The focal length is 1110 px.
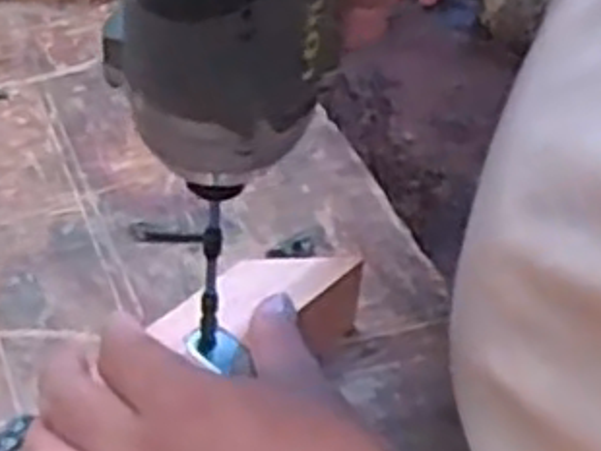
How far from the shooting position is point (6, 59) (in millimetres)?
632

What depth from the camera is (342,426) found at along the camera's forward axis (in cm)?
35.6

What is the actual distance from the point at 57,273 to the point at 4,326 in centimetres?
4.0

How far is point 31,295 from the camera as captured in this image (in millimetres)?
489

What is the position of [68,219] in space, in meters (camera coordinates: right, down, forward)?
(-0.112, -0.003, 0.530)

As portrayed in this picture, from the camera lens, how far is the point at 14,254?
0.509 meters

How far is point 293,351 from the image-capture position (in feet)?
1.306

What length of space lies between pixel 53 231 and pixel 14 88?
124mm

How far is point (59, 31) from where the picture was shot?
2.164 ft

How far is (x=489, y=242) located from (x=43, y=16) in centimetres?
42.2

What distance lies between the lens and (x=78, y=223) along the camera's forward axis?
528mm

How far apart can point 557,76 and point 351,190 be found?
265 mm

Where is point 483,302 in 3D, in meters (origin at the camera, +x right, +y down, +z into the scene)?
(0.053, 0.023, 0.330)

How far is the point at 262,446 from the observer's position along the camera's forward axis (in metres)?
0.341

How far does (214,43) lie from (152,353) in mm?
120

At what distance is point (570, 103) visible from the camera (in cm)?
28.5

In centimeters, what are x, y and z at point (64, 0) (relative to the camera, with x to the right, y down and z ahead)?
(-14.6, -14.0, 68.2)
